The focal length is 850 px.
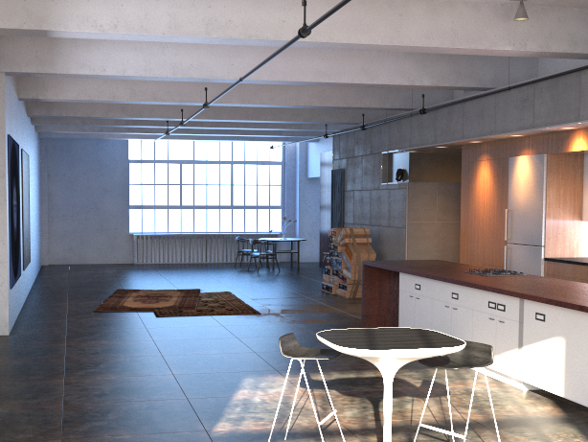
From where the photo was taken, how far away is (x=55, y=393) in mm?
7747

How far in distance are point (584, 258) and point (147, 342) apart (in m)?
5.91

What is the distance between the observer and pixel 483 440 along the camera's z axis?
6.39 m

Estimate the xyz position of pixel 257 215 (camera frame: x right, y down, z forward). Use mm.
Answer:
(-1113, -166, 25381)

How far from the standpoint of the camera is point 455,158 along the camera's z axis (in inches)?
609

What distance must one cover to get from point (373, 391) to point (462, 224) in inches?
258

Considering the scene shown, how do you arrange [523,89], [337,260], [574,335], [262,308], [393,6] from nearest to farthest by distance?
1. [574,335]
2. [393,6]
3. [523,89]
4. [262,308]
5. [337,260]

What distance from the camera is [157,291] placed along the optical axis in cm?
1642

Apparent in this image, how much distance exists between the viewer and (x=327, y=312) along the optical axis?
45.3 ft

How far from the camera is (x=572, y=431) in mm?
6671

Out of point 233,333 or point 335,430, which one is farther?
point 233,333

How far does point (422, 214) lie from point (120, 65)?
626 cm

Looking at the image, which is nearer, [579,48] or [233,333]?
[579,48]

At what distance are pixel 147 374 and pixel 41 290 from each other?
8974 millimetres

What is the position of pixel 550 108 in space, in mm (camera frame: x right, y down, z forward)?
(3134, -1368, 10644)

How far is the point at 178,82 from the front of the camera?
47.3ft

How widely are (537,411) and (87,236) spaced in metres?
18.6

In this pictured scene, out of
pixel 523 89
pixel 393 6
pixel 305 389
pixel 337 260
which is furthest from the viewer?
pixel 337 260

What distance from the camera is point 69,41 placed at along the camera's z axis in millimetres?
11164

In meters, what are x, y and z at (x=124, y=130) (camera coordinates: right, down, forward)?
(-4.15, -2.20, 20.72)

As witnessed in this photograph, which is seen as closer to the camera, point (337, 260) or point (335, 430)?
point (335, 430)

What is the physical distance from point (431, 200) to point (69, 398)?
902 cm

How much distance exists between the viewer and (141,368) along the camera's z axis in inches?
353
